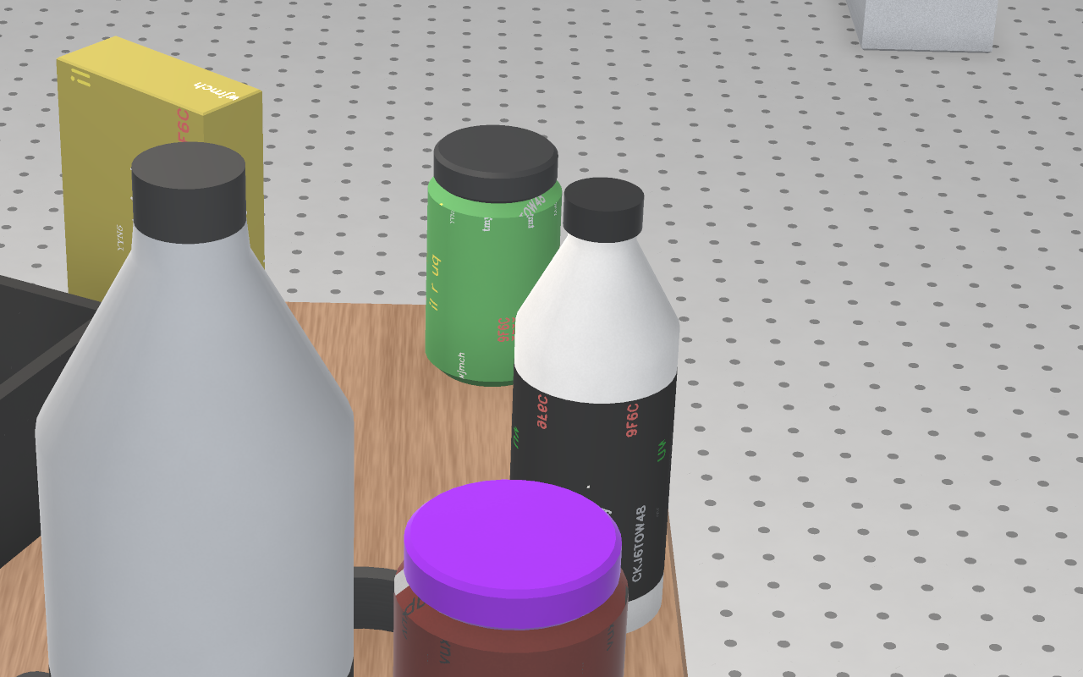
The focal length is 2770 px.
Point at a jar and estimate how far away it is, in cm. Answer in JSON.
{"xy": [486, 245], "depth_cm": 122.9}
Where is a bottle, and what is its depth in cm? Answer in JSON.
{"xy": [601, 379], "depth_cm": 103.8}
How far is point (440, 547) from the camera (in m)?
0.868
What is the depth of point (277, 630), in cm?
76.0
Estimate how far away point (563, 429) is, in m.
1.051
